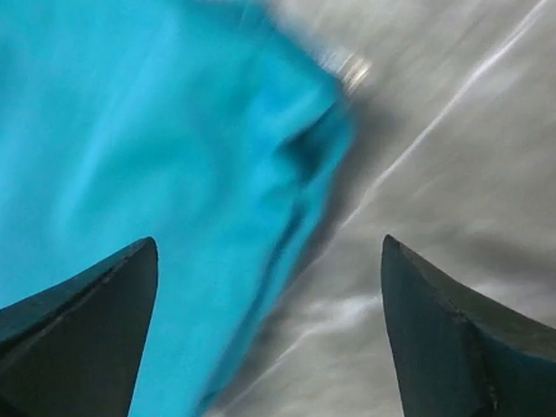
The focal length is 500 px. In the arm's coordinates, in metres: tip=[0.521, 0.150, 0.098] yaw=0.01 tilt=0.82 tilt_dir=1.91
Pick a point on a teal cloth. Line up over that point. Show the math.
Teal cloth: pixel (69, 108)
Going straight down, the gripper lands at: (323, 216)
Error right in the picture ≈ -0.123 m
Error up in the picture ≈ 0.046 m
Picture right, in the arm's axes = (cos(yaw), sin(yaw)) = (cos(0.01), sin(0.01)) = (1.000, 0.010)
Picture up, in the arm's axes = (-sin(yaw), cos(yaw)) = (-0.010, 1.000)
Move = error right · picture right + error up · picture up = -0.123 · (1.000, 0.010) + 0.046 · (-0.010, 1.000) = (-0.123, 0.045) m
Goal = tip + move = (0.521, 0.150) + (-0.123, 0.045) = (0.398, 0.195) m
Distance to move = √((-0.123)² + 0.045²) = 0.131 m
Lined up before moving (within 0.02 m)? 0.131 ≥ 0.02, so no
